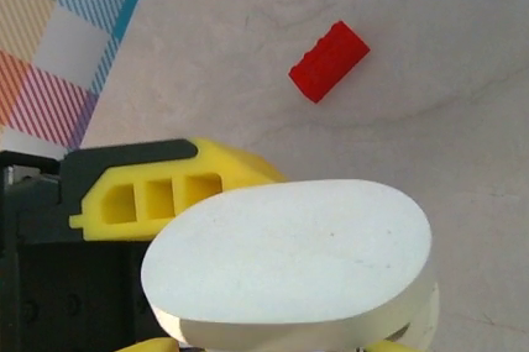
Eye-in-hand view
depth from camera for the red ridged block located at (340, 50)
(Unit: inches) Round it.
About 16 inches.

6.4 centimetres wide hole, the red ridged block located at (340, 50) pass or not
Yes.

